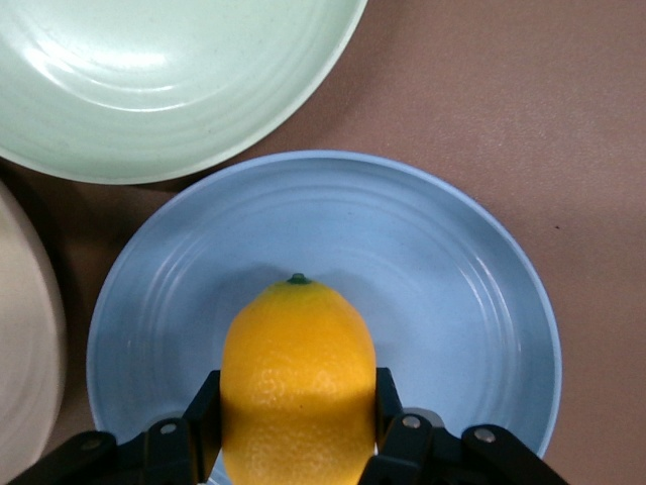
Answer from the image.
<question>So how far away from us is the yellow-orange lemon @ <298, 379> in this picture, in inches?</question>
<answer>About 4.9 inches.</answer>
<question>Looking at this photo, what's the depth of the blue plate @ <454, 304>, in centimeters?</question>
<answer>About 17.3 centimeters.</answer>
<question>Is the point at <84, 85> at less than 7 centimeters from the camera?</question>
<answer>No.</answer>
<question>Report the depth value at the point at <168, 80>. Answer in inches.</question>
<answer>About 6.2 inches.</answer>
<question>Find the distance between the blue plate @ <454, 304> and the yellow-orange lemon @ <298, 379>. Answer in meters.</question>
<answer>About 0.084 meters.</answer>
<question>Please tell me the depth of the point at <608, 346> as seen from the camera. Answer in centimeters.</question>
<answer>About 18.5 centimeters.</answer>
